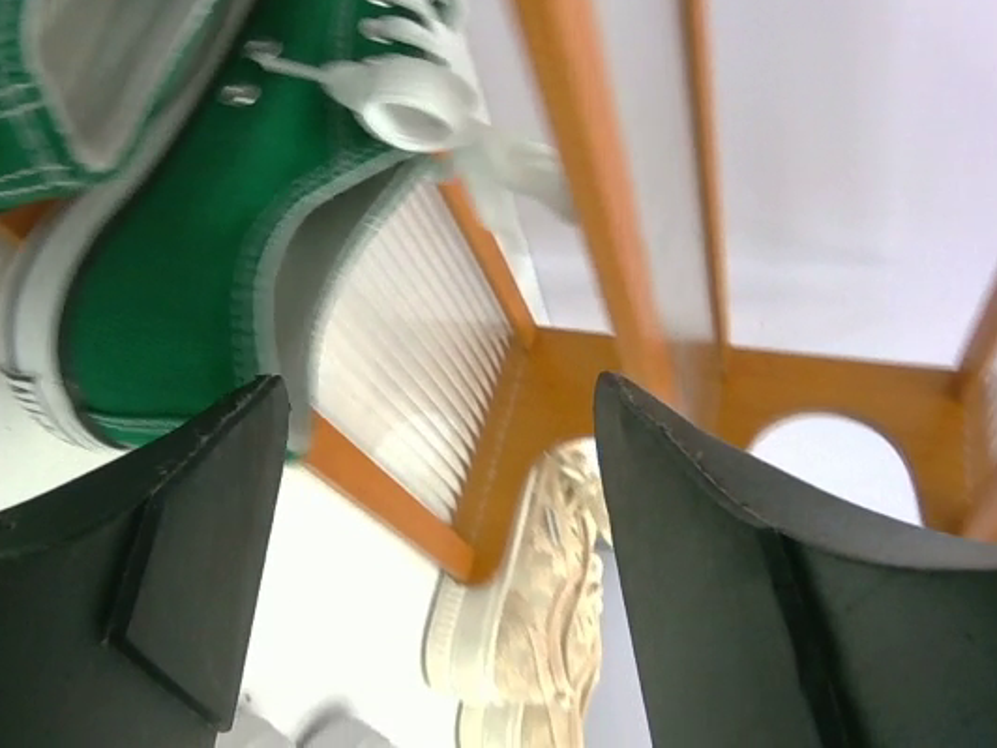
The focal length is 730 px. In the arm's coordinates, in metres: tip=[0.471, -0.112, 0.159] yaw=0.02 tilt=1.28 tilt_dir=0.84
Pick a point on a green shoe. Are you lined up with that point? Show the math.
Green shoe: pixel (184, 280)
Going straight down, the gripper lands at: (1, 351)
Error right in the picture ≈ -0.005 m (measured parallel to the ground, though from here the point appears right of the landing spot)
Error up in the picture ≈ 0.022 m
Picture right, in the arm's axes = (cos(yaw), sin(yaw)) = (cos(0.02), sin(0.02)) = (1.000, 0.020)
Picture up, in the arm's axes = (-sin(yaw), cos(yaw)) = (-0.020, 1.000)
Move = error right · picture right + error up · picture up = -0.005 · (1.000, 0.020) + 0.022 · (-0.020, 1.000) = (-0.005, 0.022) m
Target = tip + move = (0.471, -0.112) + (-0.005, 0.022) = (0.466, -0.090) m
Distance to move = √((-0.005)² + 0.022²) = 0.023 m
Lined up (within 0.02 m)? 0.023 ≥ 0.02, so no
